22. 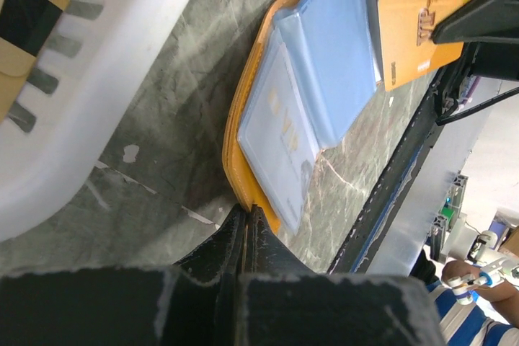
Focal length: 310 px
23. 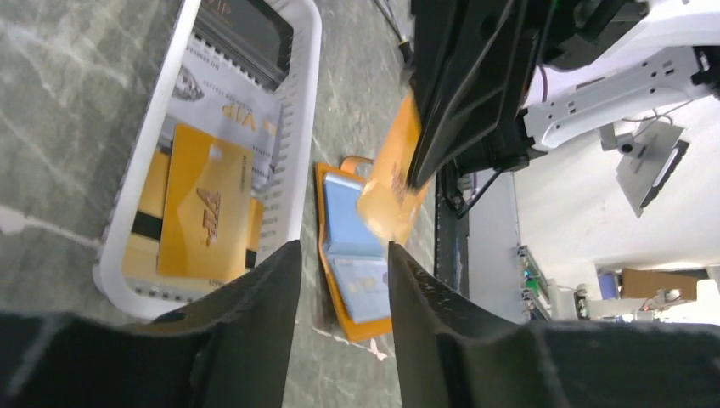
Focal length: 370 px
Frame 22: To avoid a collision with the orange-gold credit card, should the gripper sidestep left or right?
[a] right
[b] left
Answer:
[b]
